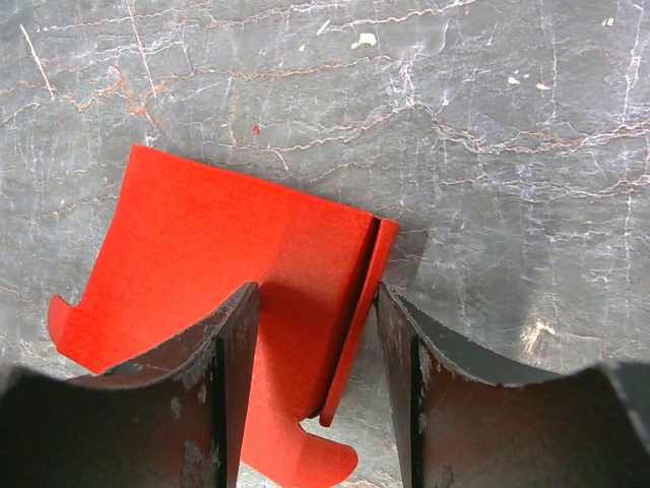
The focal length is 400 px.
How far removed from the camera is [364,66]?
17.4 cm

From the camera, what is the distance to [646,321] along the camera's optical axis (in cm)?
13.1

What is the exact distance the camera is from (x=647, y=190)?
13.3cm

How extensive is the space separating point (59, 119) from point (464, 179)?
250mm

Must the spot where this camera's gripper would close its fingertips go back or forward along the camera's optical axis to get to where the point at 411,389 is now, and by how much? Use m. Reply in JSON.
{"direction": "back", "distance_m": 0.058}

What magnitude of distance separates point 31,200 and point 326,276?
0.745 feet

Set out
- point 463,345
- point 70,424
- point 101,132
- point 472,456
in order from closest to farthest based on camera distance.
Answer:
point 70,424 → point 472,456 → point 463,345 → point 101,132

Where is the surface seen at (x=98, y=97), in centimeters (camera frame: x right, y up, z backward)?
(-13.7, 9.0, -23.9)

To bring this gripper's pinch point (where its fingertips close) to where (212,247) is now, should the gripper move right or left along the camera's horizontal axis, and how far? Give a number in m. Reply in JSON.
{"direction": "left", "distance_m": 0.043}

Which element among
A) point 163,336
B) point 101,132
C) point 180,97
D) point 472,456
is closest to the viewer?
point 472,456

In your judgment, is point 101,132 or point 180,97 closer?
point 180,97

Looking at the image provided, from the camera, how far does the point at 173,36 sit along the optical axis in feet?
0.713

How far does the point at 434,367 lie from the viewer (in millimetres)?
76

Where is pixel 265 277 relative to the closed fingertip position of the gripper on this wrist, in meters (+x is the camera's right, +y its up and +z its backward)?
(-0.020, 0.006, -0.005)

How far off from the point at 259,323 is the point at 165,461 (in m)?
0.091

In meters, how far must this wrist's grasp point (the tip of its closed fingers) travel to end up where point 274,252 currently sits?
0.023

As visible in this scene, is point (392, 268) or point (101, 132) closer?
point (392, 268)

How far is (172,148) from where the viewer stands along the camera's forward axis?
21.4 centimetres

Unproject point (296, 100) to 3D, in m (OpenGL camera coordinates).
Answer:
(-0.013, 0.068, -0.186)

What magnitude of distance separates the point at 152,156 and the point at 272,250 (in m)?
0.075

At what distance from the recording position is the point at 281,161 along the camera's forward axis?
187mm

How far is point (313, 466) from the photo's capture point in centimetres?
14.0

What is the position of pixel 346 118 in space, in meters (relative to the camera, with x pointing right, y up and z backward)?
(0.010, 0.056, -0.176)

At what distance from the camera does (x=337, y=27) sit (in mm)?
179

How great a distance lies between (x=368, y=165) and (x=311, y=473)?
0.398 ft

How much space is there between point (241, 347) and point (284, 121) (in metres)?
0.117

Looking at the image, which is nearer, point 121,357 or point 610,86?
point 610,86
